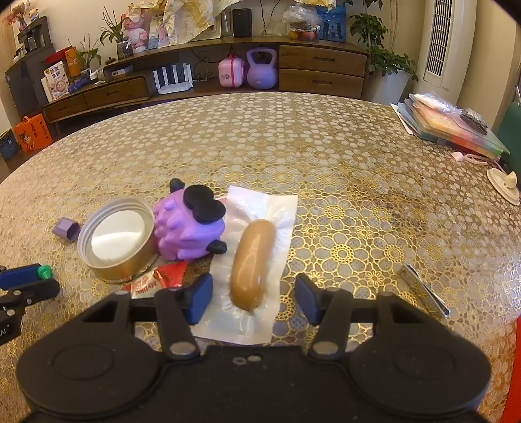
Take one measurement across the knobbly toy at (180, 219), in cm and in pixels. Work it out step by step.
True size ≈ 5.0 cm
Edges: (154, 219), (224, 221)
Apparent size = √((224 − 154)² + (221 − 219)²) = 70 px
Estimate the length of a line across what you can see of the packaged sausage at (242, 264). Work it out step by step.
True size ≈ 5.2 cm
Edges: (212, 257), (281, 275)
Apparent size = √((281 − 212)² + (275 − 257)²) = 71 px
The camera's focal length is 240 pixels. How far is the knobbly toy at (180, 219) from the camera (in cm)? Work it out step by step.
Depth = focal length × true size ÷ apparent size = 240 × 5.0 ÷ 70 = 17.1 cm
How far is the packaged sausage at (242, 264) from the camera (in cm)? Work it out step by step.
Depth = focal length × true size ÷ apparent size = 240 × 5.2 ÷ 71 = 17.6 cm
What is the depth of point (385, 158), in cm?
27.5
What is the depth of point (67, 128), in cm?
156.0
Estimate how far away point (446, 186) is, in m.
0.241
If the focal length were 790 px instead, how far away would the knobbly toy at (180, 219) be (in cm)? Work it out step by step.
Depth = focal length × true size ÷ apparent size = 790 × 5.0 ÷ 70 = 56.4 cm
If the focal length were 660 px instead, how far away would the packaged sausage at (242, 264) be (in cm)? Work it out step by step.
Depth = focal length × true size ÷ apparent size = 660 × 5.2 ÷ 71 = 48.3 cm
